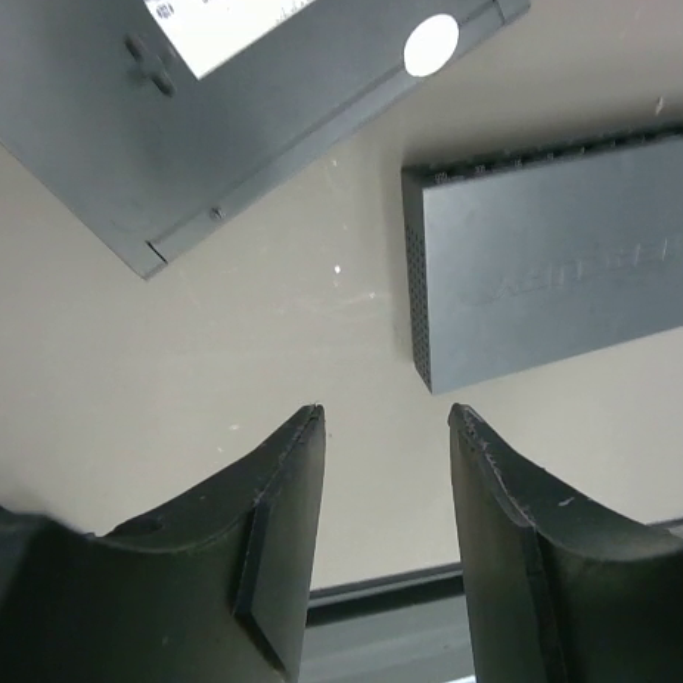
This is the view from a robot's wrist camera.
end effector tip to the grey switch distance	145 mm
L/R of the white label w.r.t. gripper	Left
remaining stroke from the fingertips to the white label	94 mm
